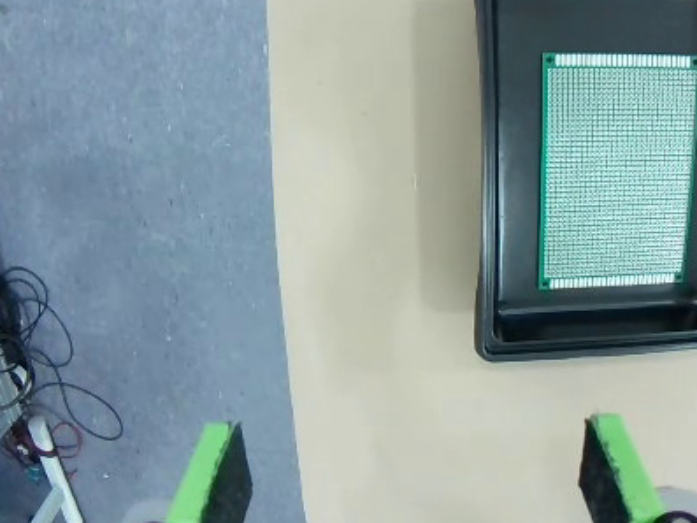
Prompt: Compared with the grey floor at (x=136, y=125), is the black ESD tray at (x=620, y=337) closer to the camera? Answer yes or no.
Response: Yes

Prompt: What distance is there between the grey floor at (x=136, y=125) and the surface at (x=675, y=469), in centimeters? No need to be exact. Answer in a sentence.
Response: The Euclidean distance from the grey floor at (x=136, y=125) to the surface at (x=675, y=469) measures 114 centimeters.

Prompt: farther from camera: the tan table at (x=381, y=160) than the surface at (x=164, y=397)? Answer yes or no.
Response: No

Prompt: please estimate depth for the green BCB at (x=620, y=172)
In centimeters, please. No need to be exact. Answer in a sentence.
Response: The green BCB at (x=620, y=172) has a depth from the camera of 29 centimeters.

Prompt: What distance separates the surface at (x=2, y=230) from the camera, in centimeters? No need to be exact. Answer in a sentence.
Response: The depth of the surface at (x=2, y=230) is 134 centimeters.

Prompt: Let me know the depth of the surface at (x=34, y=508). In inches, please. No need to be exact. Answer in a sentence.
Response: The surface at (x=34, y=508) sits 67 inches from the camera.

